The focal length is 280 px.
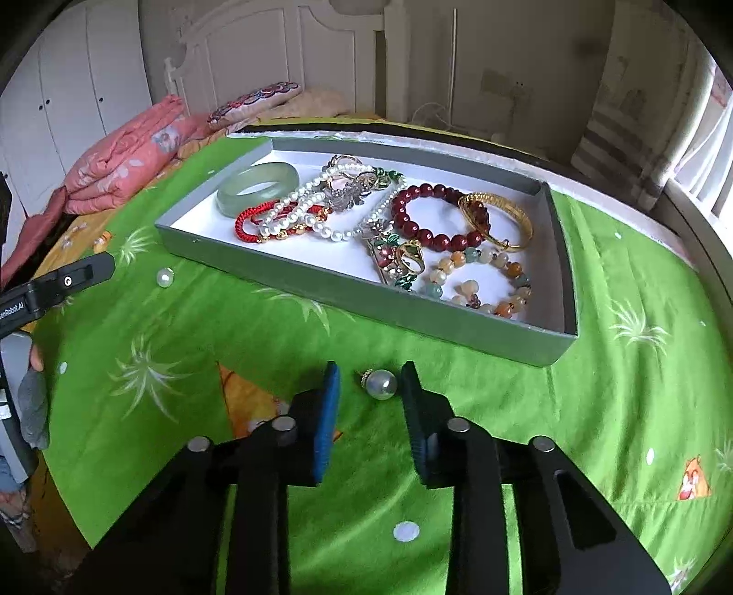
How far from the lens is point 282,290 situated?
0.540 ft

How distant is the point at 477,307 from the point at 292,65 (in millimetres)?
1270

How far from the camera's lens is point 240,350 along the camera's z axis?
5.52 inches

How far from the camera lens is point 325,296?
0.15 metres

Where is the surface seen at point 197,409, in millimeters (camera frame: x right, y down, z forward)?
(-88, 55, 118)

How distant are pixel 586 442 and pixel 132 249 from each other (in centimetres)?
38.2

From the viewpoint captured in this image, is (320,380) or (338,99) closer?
(320,380)

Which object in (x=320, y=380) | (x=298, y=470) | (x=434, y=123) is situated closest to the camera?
(x=298, y=470)

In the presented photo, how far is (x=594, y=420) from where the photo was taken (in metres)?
0.10

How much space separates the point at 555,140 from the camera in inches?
27.70

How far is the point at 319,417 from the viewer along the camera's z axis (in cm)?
8.2

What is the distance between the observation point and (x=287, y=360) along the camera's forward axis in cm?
13.7

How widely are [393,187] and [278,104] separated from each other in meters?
0.88

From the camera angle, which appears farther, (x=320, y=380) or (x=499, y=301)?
(x=499, y=301)

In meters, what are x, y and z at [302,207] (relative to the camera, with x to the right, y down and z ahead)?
(-0.048, -0.069, 0.191)

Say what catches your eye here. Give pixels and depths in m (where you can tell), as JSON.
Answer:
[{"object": "pearl earring", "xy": [381, 383], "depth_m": 0.118}, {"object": "green bedsheet", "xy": [619, 389]}, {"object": "jade bangle", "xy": [258, 186]}, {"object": "grey tray", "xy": [557, 238], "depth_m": 0.157}]

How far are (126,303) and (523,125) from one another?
1.11m

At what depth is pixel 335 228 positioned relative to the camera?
0.20 m
